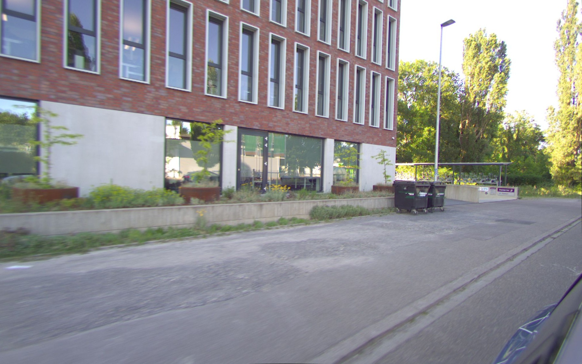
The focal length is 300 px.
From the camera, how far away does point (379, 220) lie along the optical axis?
32.5 ft

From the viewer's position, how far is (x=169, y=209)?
7287 millimetres

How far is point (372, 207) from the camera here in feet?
39.5

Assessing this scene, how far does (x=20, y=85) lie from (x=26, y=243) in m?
4.88

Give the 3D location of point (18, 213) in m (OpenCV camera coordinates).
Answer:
(-5.09, 0.64, 5.70)

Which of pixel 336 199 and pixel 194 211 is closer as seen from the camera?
pixel 194 211

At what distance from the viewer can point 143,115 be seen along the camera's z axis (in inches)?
379

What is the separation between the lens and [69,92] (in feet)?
27.8

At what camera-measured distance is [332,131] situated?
1485 cm

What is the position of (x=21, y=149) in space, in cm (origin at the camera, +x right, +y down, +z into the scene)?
(-706, -75, 802)

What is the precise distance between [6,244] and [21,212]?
1232 mm

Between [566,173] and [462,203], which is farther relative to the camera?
[566,173]

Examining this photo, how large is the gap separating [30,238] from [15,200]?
103cm

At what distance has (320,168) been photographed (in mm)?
14760

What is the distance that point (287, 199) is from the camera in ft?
32.5

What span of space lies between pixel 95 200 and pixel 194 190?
236 cm

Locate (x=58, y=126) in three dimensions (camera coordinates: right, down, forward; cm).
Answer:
(-632, -138, 830)

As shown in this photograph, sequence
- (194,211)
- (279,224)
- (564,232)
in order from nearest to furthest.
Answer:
1. (194,211)
2. (279,224)
3. (564,232)

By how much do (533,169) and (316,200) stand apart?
8649 cm

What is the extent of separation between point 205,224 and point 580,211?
1814 centimetres

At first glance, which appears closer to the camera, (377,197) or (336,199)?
(336,199)

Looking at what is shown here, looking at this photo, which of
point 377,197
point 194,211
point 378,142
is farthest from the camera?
point 378,142

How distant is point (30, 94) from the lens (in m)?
7.94
